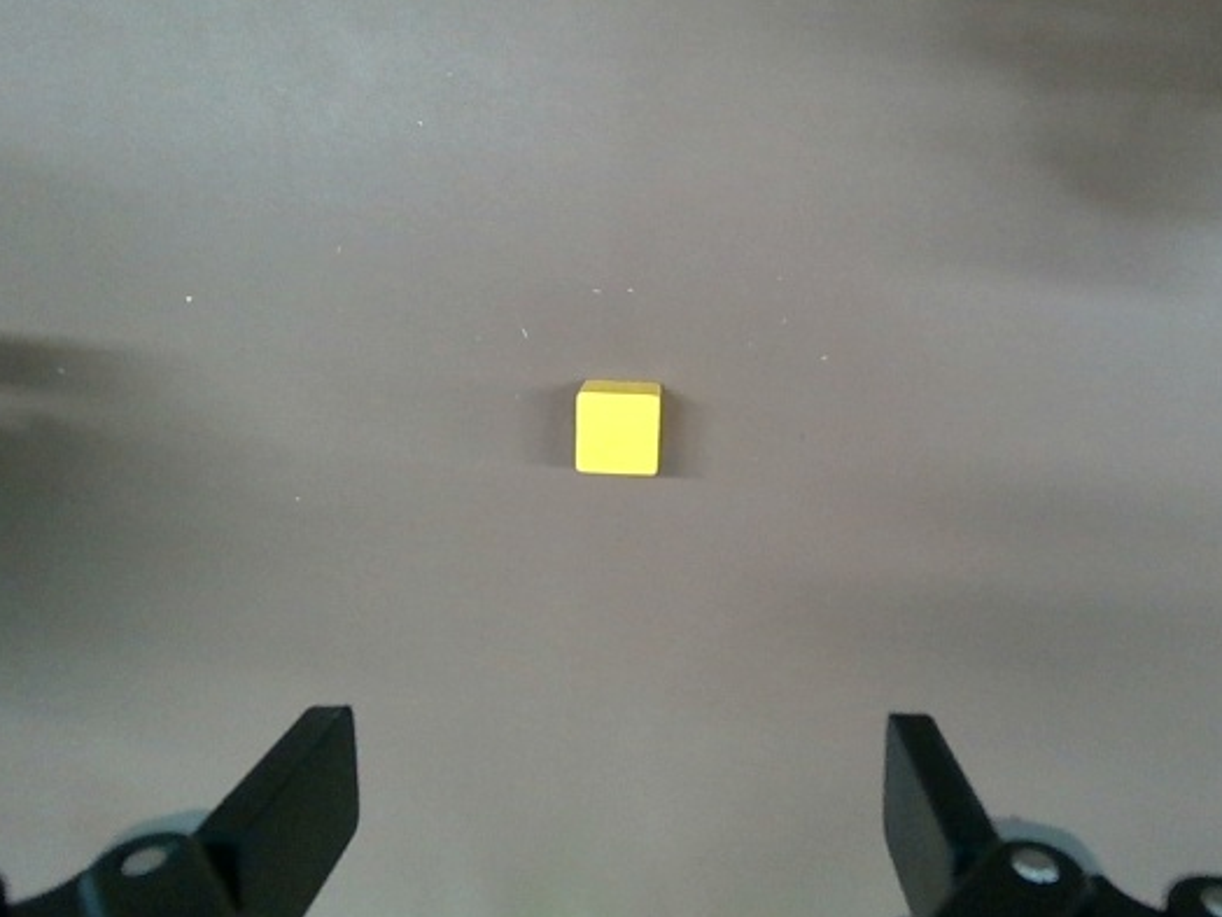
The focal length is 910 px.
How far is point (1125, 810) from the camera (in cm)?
63.7
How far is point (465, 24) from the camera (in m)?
0.547
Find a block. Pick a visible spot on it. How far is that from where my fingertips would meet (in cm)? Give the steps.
Where the fingertips would meet: at (629, 736), depth ≈ 16.4 cm
Block: at (616, 428), depth ≈ 54.2 cm
Ahead = object depth - fingertip depth = 54.2 - 16.4 = 37.8 cm
Right of the fingertips ≈ -3.2 cm
Down from the fingertips ≈ -4.7 cm
Straight-line distance = √(ahead² + right² + down²) = √(37.8² + (-3.2)² + (-4.7)²) = 38.2 cm
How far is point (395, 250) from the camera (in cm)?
57.4
